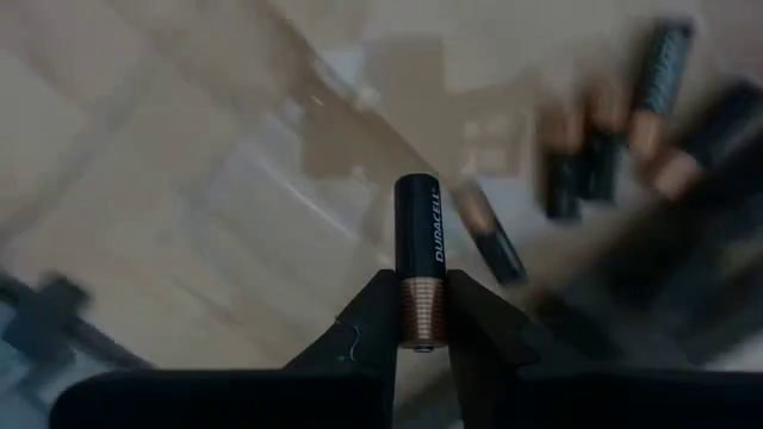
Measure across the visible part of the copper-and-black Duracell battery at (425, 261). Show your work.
Actual size ~ 1.3 cm
Opposite edges: (396, 263), (443, 261)
Size in pixels = sqrt((443 - 396)**2 + (263 - 261)**2) = 47 px
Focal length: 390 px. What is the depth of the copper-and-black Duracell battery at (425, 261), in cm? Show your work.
Depth = focal length * actual size / size in pixels = 390 * 1.3 / 47 = 10.8 cm
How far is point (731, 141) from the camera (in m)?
0.158
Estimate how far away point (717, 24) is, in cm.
14.9
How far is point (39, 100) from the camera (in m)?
0.170
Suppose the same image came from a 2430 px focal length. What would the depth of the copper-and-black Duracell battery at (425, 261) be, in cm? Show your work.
Depth = focal length * actual size / size in pixels = 2430 * 1.3 / 47 = 67.2 cm
